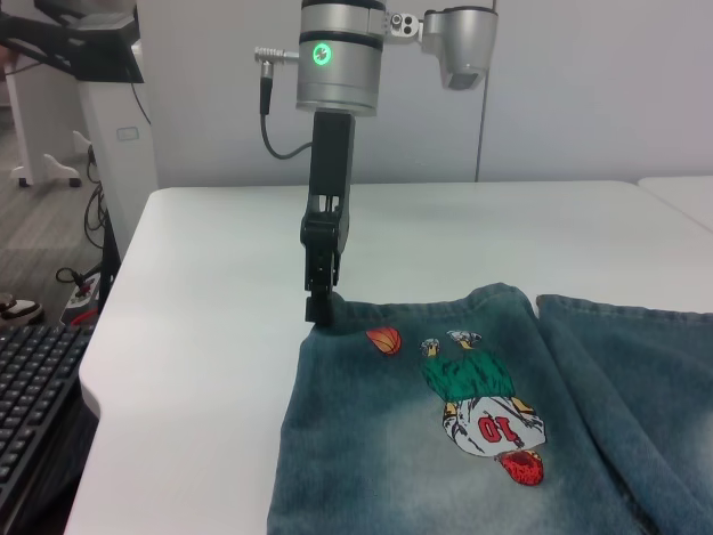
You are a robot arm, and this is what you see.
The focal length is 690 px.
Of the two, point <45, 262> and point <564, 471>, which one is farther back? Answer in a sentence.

In terms of distance to the camera, between point <45, 262> and point <564, 471> the larger belongs to point <45, 262>.

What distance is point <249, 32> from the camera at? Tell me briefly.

Point <249, 32> has a depth from the camera of 78.0 cm.

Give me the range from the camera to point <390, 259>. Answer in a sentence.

From where the picture was taken, point <390, 259> is about 65.1 cm away.

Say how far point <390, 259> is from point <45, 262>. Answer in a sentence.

Measured point to point, point <390, 259> and point <45, 262> are 212.8 cm apart.

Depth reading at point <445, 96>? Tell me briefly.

Along the camera's viewing axis, point <445, 96> is 82.7 cm out.

